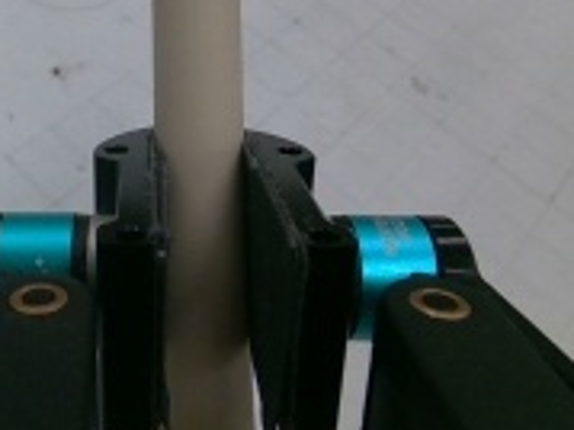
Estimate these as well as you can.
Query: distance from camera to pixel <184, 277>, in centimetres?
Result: Its depth is about 9.8 cm.
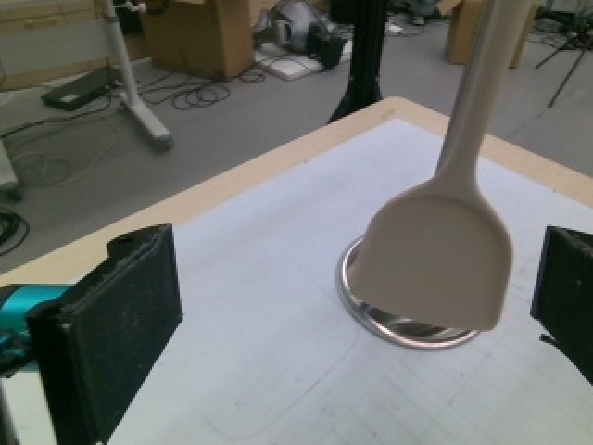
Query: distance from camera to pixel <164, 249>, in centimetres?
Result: Its depth is about 8.7 cm.
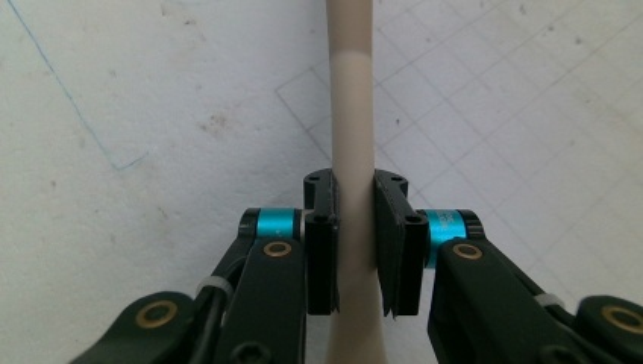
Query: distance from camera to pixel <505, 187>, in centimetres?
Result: Its depth is about 13.4 cm.
